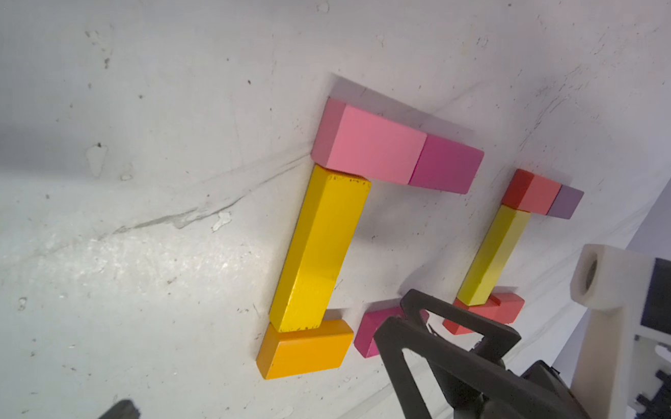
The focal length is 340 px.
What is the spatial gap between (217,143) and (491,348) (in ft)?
0.723

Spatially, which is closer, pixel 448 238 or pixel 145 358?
pixel 145 358

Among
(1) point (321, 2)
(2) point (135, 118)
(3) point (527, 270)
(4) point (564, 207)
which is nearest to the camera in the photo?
(2) point (135, 118)

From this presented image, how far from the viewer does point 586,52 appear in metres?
0.281

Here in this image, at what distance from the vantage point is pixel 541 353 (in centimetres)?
59.0

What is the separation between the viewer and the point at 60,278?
12.8 centimetres

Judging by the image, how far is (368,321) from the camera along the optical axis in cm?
25.4

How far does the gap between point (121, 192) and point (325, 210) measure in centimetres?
9.0

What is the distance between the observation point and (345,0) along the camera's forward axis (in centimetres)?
15.3

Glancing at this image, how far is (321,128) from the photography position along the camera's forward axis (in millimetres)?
168

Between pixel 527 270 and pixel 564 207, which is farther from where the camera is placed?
pixel 527 270

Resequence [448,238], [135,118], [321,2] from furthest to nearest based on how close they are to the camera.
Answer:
[448,238] > [321,2] > [135,118]

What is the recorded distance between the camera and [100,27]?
108 millimetres

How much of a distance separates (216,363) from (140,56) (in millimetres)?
153

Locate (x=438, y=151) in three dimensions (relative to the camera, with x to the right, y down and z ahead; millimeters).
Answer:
(59, -31, 204)

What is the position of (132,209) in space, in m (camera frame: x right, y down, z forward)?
(-0.083, 0.000, 0.134)

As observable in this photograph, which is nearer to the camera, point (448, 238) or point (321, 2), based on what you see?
point (321, 2)

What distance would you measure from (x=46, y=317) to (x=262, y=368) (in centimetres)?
11.4

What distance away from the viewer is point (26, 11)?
9.7 centimetres

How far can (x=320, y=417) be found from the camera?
0.279m

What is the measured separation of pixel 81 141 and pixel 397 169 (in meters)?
0.143

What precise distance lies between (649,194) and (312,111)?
616 mm

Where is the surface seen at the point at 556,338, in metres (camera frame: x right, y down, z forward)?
(0.374, 0.209, 0.604)
